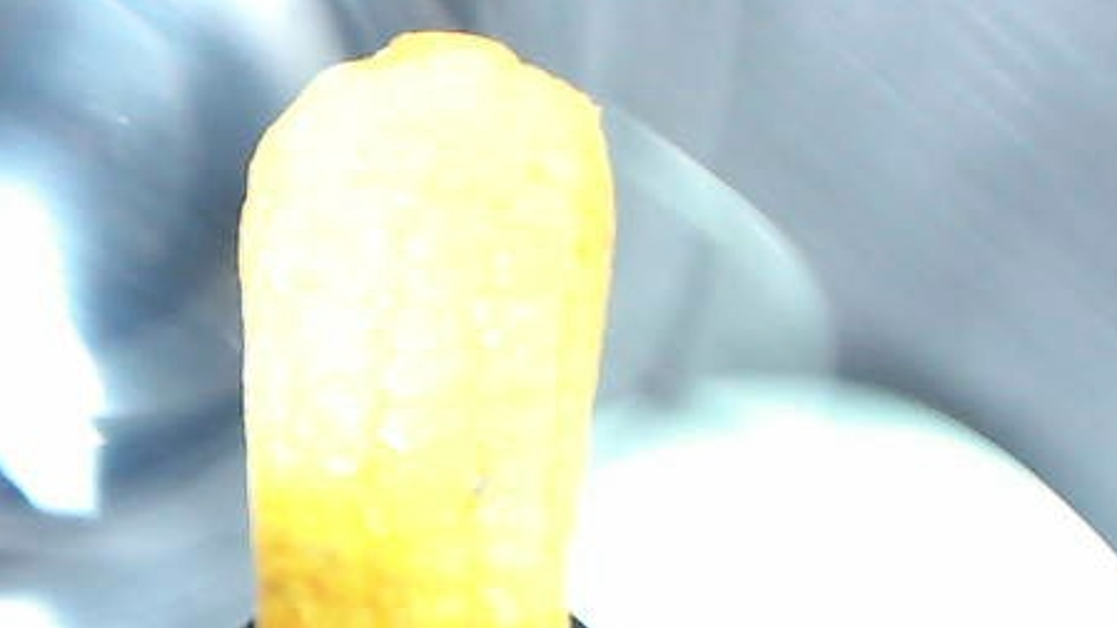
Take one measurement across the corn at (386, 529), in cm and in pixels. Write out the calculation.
Actual size: about 3.0 cm
Opposite edges: (253, 529), (569, 529)
Apparent size = 569 - 253 = 316 px
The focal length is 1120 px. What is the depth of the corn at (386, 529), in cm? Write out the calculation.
Distance from the camera = focal length * actual size / apparent size = 1120 * 3.0 / 316 = 10.6 cm
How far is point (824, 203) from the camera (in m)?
0.308
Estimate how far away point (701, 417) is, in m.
0.285
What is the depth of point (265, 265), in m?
0.106
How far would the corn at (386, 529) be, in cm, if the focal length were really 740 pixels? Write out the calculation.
Distance from the camera = focal length * actual size / apparent size = 740 * 3.0 / 316 = 7.0 cm
